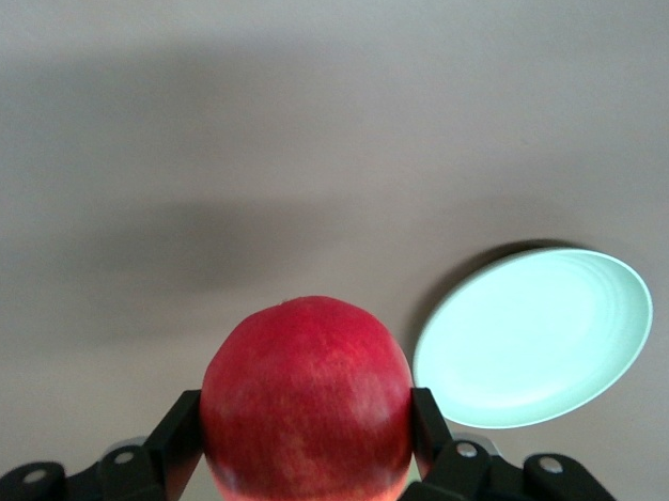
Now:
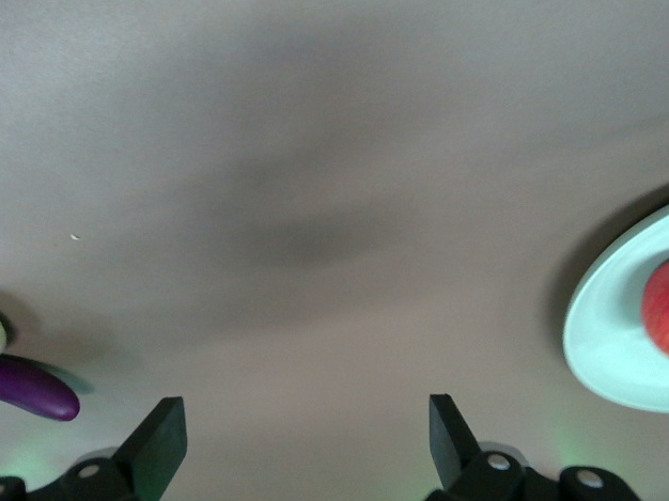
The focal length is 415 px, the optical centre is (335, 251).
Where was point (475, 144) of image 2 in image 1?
[363, 189]
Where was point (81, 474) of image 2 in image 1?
on the gripper
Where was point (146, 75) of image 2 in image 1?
[70, 59]
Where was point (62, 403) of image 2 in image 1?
out of view
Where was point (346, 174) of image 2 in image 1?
[251, 194]
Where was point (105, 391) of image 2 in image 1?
out of view
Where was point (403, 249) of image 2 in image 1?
[290, 269]
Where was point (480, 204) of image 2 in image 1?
[361, 240]
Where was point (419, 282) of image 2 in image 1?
hidden
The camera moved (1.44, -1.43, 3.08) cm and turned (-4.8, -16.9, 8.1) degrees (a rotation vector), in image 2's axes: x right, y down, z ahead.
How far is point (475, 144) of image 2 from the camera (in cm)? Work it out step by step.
Match in image 1: (363, 189)
Lens distortion: small
With the camera's turn undone = (363, 189) rotated by (4.8, 16.9, -8.1) degrees = (481, 135)
Parallax in y = 135 − 144 = -9 px, too small to triangulate
Depth ≈ 26.3 cm
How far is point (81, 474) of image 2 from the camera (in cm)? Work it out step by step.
Match in image 1: it moves with the camera, so can't triangulate
Depth ≈ 10.1 cm
